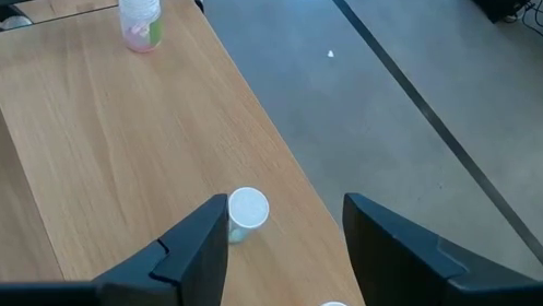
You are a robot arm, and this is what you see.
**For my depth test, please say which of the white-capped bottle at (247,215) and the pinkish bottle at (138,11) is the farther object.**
The pinkish bottle

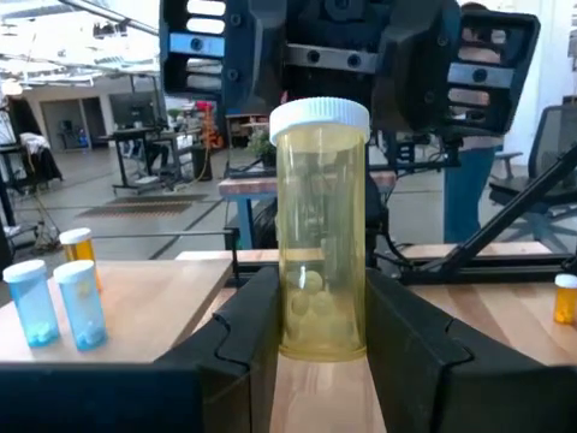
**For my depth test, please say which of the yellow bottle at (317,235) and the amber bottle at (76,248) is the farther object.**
The amber bottle

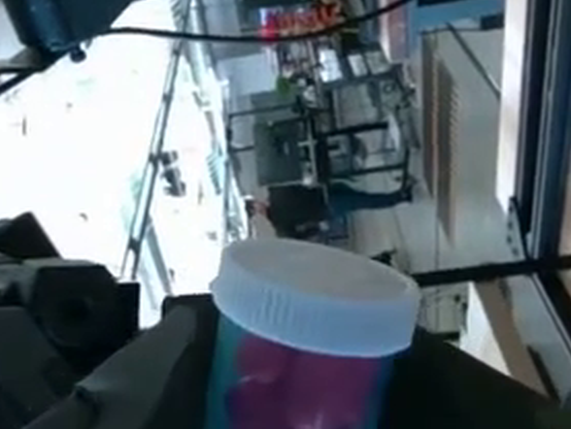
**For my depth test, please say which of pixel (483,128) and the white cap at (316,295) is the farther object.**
Pixel (483,128)

